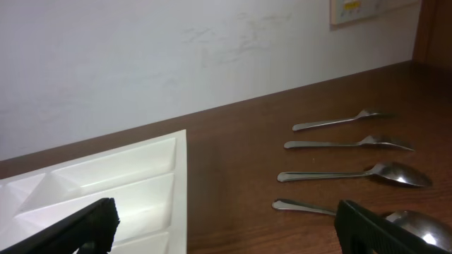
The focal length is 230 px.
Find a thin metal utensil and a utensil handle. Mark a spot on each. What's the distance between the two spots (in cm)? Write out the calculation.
Thin metal utensil: pixel (368, 113), depth ≈ 42.7 cm
Utensil handle: pixel (283, 204), depth ≈ 29.7 cm
Gap in the image plane ≈ 23.1 cm
Depth gap = 42.7 - 29.7 = 13.0 cm
Distance = sqrt(gap in the image plane^2 + depth gap^2) = sqrt(23.1^2 + 13.0^2) = 26.5 cm
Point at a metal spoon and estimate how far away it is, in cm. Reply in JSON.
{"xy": [394, 171], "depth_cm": 29.1}
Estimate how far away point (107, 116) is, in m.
0.618
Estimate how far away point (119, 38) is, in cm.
53.0
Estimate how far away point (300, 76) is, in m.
0.599
